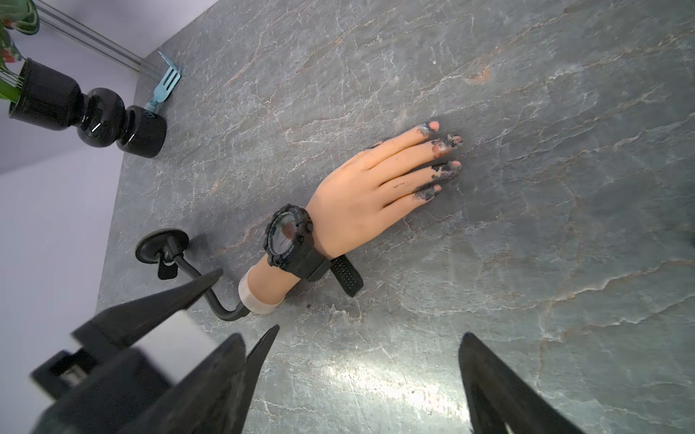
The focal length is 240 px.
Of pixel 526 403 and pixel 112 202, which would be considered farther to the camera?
pixel 112 202

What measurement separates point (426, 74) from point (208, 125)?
0.370 meters

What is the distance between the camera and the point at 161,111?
20.59 inches

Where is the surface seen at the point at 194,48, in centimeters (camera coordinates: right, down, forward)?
(-31.6, -30.8, 49.3)

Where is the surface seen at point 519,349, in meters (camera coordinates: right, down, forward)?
(0.122, 0.093, 0.174)

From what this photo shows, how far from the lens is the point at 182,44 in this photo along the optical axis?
0.523 m

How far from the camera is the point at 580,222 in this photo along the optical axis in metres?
0.168

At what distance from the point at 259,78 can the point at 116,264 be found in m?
0.490

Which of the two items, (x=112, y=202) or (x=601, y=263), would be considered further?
(x=112, y=202)

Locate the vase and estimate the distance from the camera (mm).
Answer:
(89, 120), 423 mm

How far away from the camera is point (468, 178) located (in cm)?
20.7

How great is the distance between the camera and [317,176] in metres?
0.287

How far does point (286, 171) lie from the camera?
31.3 centimetres

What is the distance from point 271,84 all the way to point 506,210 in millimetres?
336

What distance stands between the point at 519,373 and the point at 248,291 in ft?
0.771

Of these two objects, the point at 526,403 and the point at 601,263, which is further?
the point at 601,263

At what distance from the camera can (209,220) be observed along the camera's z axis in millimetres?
380

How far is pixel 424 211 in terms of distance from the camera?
0.221 metres
